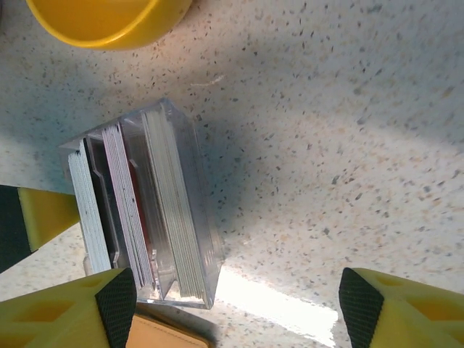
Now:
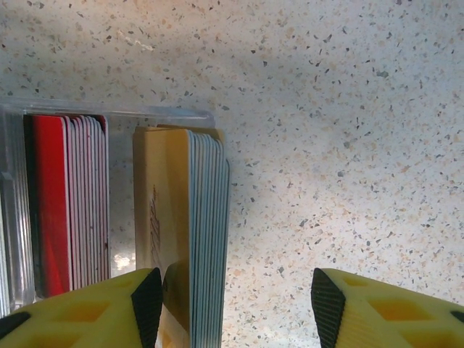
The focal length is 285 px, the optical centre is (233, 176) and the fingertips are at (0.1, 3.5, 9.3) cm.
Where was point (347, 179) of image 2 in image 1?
[371, 125]
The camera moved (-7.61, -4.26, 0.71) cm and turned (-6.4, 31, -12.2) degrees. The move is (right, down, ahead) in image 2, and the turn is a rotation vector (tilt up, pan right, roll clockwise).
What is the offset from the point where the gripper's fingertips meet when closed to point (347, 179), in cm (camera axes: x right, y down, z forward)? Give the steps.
In image 1: (371, 125)
Lens distortion: small
Corrected for the turn = (371, 125) rotated by (6.4, -31, 12.2) degrees = (219, 110)
Shift in x = 219 - 347 = -128 px
Pixels from centre = 219 - 233 = -14 px
Depth = (focal length × move right - pixels from centre × move ahead) / shift = (285 × (-7.61) - (-14) × 0.71) / (-128) = (-2168.85 - (-9.94)) / (-128) = -2158.91 / (-128) = 16.9 cm
Right of the camera = (x - centre x) × depth / focal length = (347 - 233) × 16.9 / 285 = 6.8 cm
Down from the camera = (y - centre y) × depth / focal length = (179 - 176) × 16.9 / 285 = 0.2 cm
Offset = (right, down, depth) - fingertips = (6.8, 0.2, 16.9) - (0.1, 3.5, 9.3) = (6.7, -3.3, 7.6) cm
Between the fingers? no
